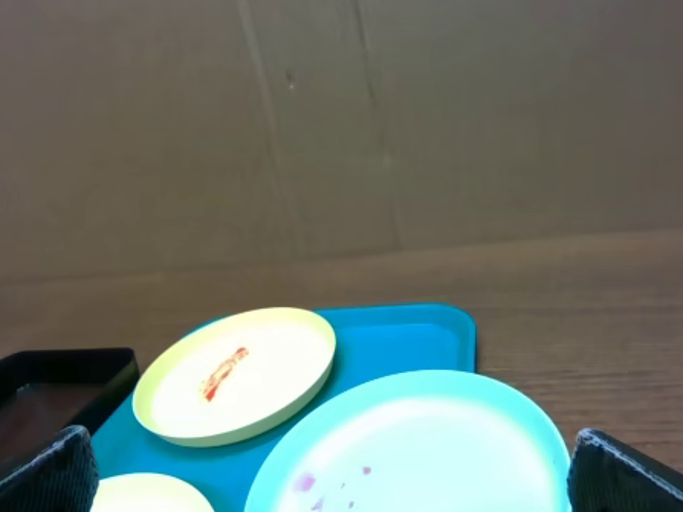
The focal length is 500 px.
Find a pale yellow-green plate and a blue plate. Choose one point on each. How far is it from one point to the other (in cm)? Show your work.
Pale yellow-green plate: at (268, 344), depth ≈ 48.7 cm
Blue plate: at (420, 465), depth ≈ 30.9 cm
Offset across the image ≈ 12.8 cm
Depth offset = 48.7 - 30.9 = 17.8 cm
Distance = sqrt(offset across the image^2 + depth offset^2) = sqrt(12.8^2 + 17.8^2) = 21.9 cm
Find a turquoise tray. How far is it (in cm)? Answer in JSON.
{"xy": [414, 337], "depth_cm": 44.7}
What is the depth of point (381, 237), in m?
0.646
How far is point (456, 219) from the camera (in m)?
0.604
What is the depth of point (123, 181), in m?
0.741
